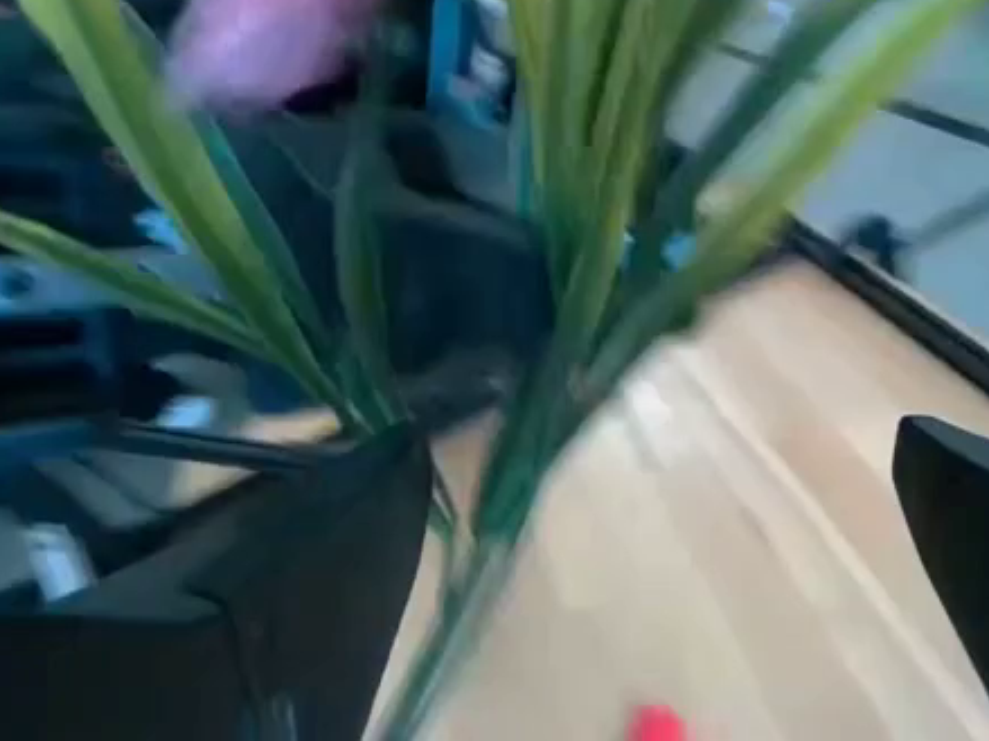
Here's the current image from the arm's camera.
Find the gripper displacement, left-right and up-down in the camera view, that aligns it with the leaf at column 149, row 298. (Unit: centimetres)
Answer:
9.7 cm left, 1.1 cm up
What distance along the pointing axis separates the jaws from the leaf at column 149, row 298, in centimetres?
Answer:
4.1 cm
